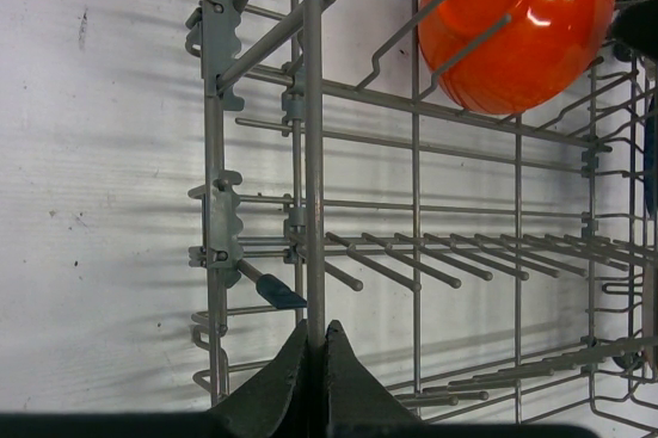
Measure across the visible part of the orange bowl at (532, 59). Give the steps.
Actual size ≈ 9.4 cm
Edge pixels: (422, 49), (598, 49)
Size in the image = 598 - 422 = 176 px
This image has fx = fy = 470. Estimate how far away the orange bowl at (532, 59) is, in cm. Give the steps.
Distance from the camera = focal length * actual size / size in the image = 470 * 9.4 / 176 = 25.1 cm
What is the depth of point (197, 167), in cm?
25.7
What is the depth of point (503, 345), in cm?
41.0
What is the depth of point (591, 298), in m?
0.459
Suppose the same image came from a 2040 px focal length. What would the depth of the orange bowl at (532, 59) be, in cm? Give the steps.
Distance from the camera = focal length * actual size / size in the image = 2040 * 9.4 / 176 = 109.0 cm
